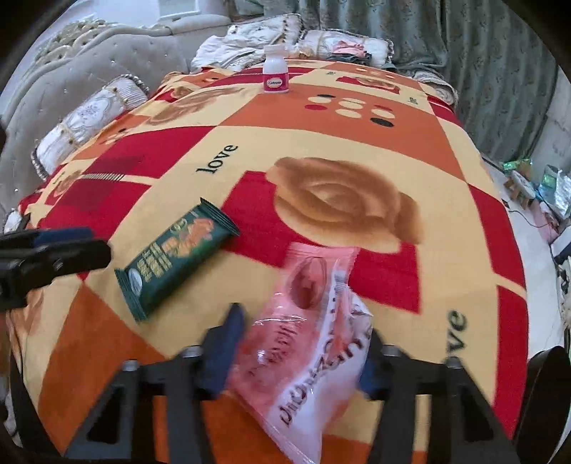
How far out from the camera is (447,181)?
185 mm

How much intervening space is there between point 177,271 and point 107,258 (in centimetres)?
4.7

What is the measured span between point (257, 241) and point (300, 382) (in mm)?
98

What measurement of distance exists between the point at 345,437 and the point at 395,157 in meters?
0.25

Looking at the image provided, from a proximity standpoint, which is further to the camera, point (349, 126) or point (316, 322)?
point (349, 126)

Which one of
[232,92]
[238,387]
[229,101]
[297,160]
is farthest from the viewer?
[232,92]

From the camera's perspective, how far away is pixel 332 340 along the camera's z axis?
81 mm

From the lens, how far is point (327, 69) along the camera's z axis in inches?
20.07

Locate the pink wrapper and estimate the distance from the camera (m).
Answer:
(311, 321), 0.090 m

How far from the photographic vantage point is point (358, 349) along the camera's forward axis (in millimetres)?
81

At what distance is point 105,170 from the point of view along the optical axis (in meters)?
0.24

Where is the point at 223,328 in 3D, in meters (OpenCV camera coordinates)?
(-0.029, 0.034, 0.094)

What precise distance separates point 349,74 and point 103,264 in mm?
719

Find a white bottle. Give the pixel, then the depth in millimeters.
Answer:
(275, 70), 300 millimeters

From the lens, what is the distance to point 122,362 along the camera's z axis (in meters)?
0.10

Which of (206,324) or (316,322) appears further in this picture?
(206,324)

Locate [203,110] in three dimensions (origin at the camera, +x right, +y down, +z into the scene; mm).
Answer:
(-148, -256, 311)

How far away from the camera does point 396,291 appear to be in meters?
0.12

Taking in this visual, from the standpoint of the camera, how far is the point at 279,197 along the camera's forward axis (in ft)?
0.57
